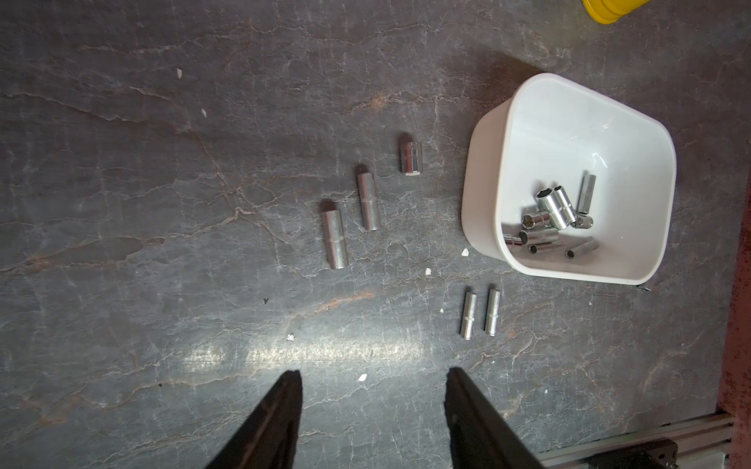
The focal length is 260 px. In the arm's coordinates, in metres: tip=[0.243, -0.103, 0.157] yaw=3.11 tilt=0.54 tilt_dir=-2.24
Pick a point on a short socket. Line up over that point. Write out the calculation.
Short socket: at (533, 220)
Where the gripper would land: (316, 286)
Offset right in the image ≈ 0.235 m
Offset up in the image ≈ 0.055 m
Image right, in the arm's axes = (cos(yaw), sin(yaw)) = (cos(3.11), sin(3.11)) = (-1.000, 0.032)
Image up, in the arm's axes = (-sin(yaw), cos(yaw)) = (-0.032, -1.000)
Move = offset right × image right + offset up × image up = 0.235 × (-1.000, 0.032) + 0.055 × (-0.032, -1.000) = (-0.237, -0.047) m
New position = tip + move = (0.243, -0.103) + (-0.237, -0.047) = (0.006, -0.150) m
Distance to move = √((-0.237)² + (-0.047)²) = 0.242 m
Lined up before moving (within 0.02 m)? 0.242 ≥ 0.02, so no
